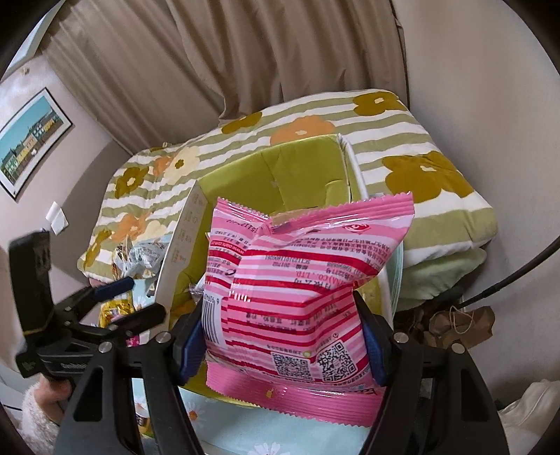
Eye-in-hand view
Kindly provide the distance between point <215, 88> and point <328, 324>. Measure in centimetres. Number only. 137
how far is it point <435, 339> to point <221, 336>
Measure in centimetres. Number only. 74
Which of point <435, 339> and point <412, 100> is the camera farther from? point <412, 100>
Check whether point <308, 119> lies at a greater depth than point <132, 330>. yep
